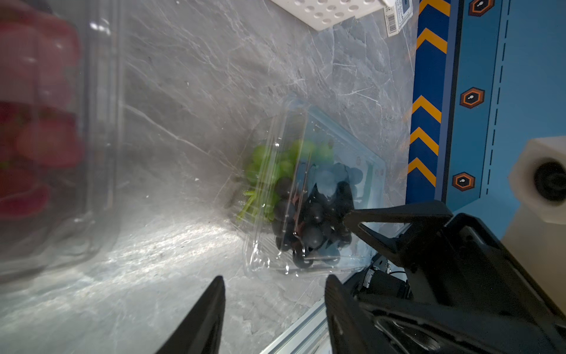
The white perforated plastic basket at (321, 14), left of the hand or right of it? right
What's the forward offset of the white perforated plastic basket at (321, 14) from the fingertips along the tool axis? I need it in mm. 192
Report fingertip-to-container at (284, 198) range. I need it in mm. 80
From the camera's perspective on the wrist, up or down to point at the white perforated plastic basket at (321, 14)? up
